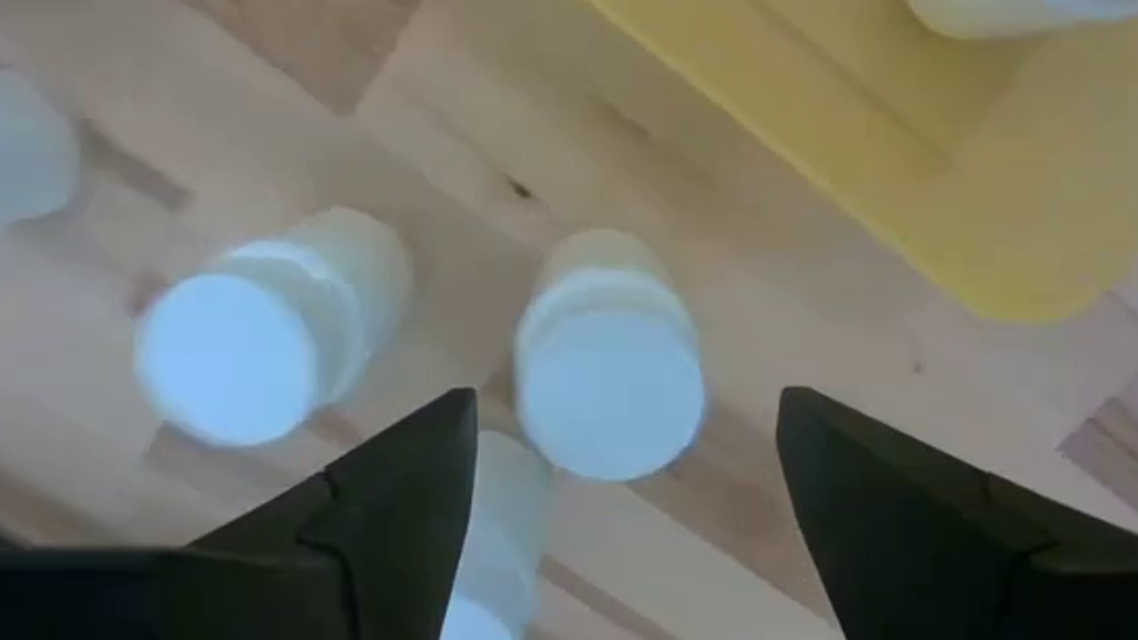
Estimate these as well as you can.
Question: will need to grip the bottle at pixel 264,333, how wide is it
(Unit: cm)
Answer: roughly 3.6 cm

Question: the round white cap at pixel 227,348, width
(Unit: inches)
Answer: roughly 1.3 in

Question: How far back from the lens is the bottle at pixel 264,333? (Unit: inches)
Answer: roughly 5.0 in

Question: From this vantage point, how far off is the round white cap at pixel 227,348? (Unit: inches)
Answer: roughly 5.0 in

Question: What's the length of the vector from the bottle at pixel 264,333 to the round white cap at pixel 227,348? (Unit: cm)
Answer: roughly 0.8 cm

